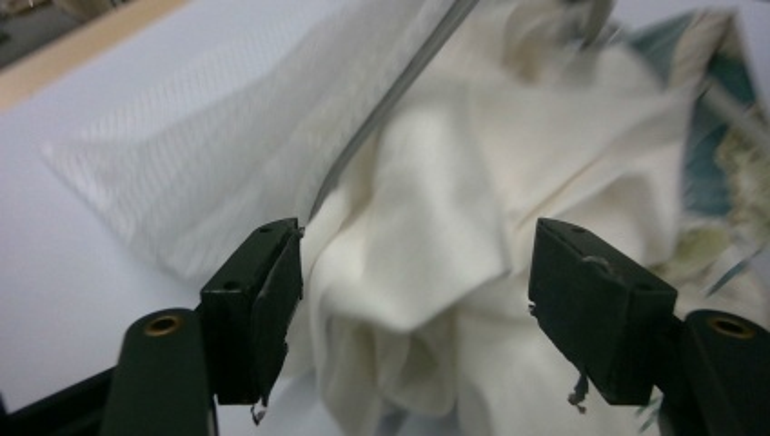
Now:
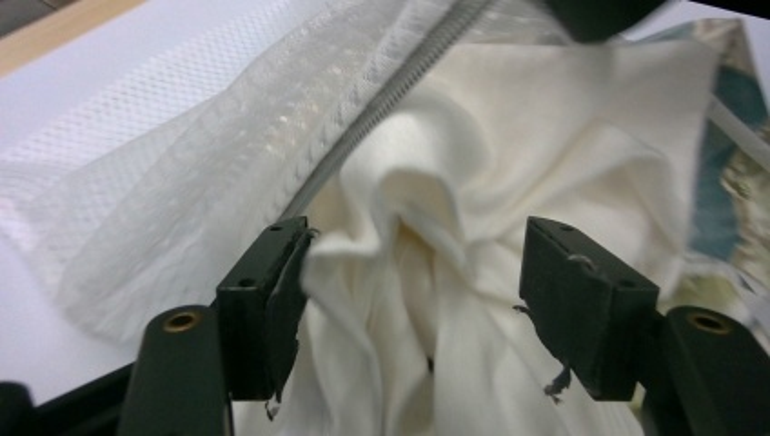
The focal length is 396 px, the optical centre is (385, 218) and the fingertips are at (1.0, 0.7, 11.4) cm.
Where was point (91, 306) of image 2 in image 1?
[161, 248]
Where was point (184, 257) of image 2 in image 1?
[241, 212]
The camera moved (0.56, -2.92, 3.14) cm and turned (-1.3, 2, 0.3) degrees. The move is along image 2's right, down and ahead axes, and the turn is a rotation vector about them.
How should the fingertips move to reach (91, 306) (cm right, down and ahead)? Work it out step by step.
Same point in image 1: (161, 248)
Lens distortion: small
With the camera's turn undone = (161, 248) rotated by (1.3, -2, -0.3) degrees = (143, 241)
Disparity in y = 241 - 306 = -65 px
Pixels from centre = 241 - 218 = 23 px
Depth = (focal length * move down - pixels from centre * move ahead) / disparity = (396 * (-2.92) - 23 * 3.14) / (-65) = (-1156.32 - 72.22) / (-65) = -1228.54 / (-65) = 18.9 cm
Right of the camera: about -14.2 cm
Down from the camera: about 4.2 cm
From the fingertips = (right, down, depth) - fingertips = (-14.2, 4.2, 18.9) - (1.0, 0.7, 11.4) = (-15.2, 3.5, 7.5) cm
Would closing now pinch that exact spot? no
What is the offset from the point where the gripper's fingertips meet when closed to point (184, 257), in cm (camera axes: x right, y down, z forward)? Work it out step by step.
Same point in image 1: (241, 212)
Lens distortion: small
With the camera's turn undone = (241, 212) rotated by (1.3, -2, -0.3) degrees = (225, 204)
Disparity in y = 204 - 257 = -53 px
Pixels from centre = 204 - 218 = -14 px
Depth = (focal length * move down - pixels from centre * move ahead) / disparity = (396 * (-2.92) - (-14) * 3.14) / (-53) = (-1156.32 - (-43.96)) / (-53) = -1112.36 / (-53) = 21.0 cm
Right of the camera = (x - centre x) * depth / focal length = (184 - 385) * 21.0 / 396 = -10.7 cm
Down from the camera = (y - centre y) * depth / focal length = (257 - 218) * 21.0 / 396 = 2.1 cm
From the fingertips = (right, down, depth) - fingertips = (-10.7, 2.1, 21.0) - (1.0, 0.7, 11.4) = (-11.7, 1.4, 9.6) cm
Would closing now pinch that exact spot? no
